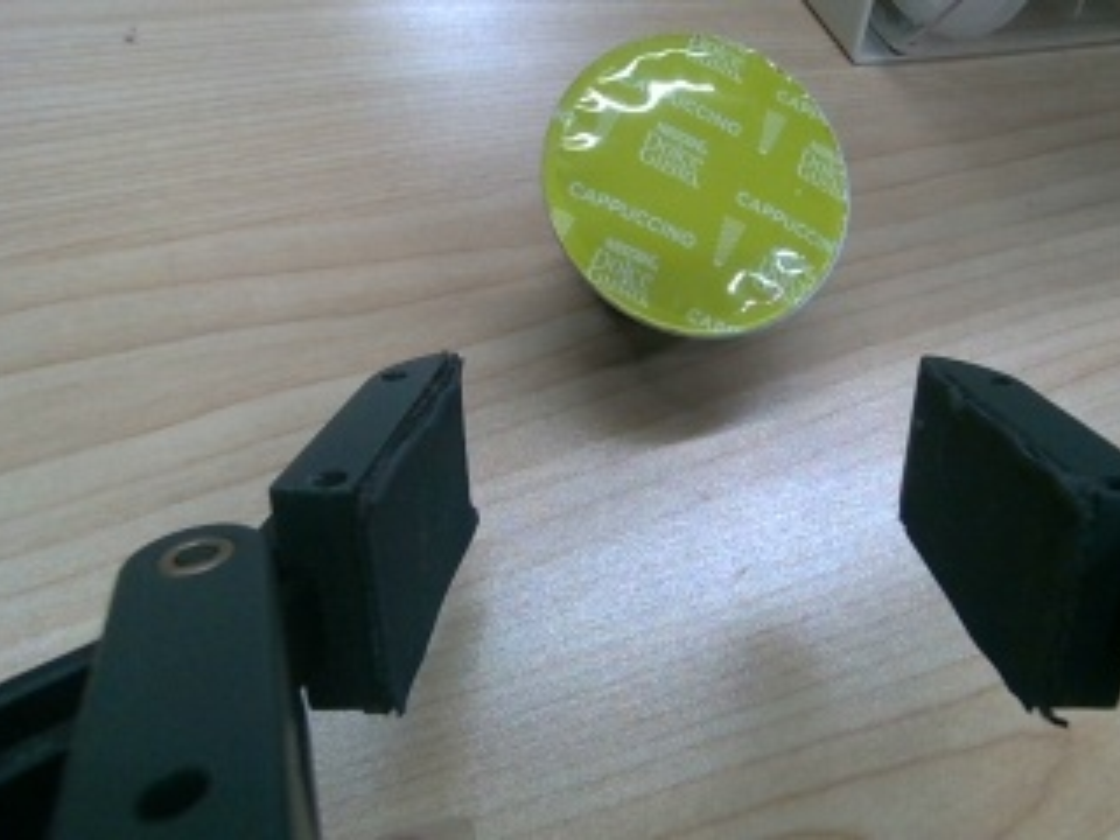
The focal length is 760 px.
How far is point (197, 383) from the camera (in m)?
0.13
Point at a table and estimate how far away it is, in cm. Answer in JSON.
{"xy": [162, 211], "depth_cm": 15.1}
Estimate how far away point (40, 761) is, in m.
0.06
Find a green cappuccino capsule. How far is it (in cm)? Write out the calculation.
Location: (698, 180)
Edge pixels: (544, 187), (848, 187)
Span in pixels = 848 - 544 = 304 px
True span ≈ 5.2 cm
Distance = focal length * true span / span in pixels = 760 * 5.2 / 304 = 13.0 cm
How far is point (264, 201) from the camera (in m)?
0.16
